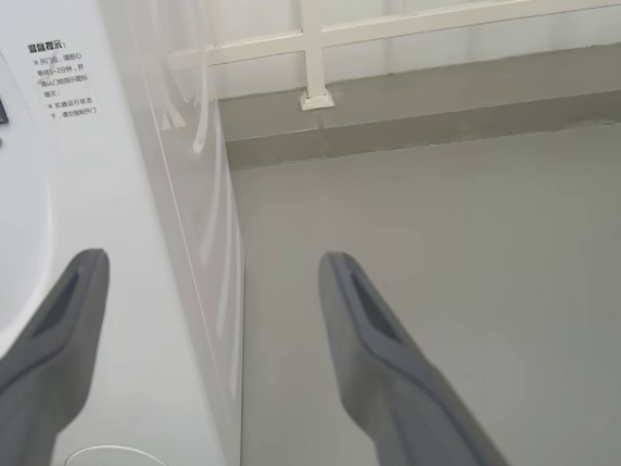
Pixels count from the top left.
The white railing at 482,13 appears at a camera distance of 40.9 inches.
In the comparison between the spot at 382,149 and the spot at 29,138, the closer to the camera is the spot at 29,138.
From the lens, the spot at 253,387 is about 26.7 inches away.
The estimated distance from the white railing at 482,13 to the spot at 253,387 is 31.7 inches.
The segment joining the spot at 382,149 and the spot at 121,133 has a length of 32.1 inches.
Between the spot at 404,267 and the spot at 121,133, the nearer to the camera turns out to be the spot at 121,133.
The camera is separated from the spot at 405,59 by 45.5 inches.
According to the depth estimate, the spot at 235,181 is 40.7 inches from the camera.
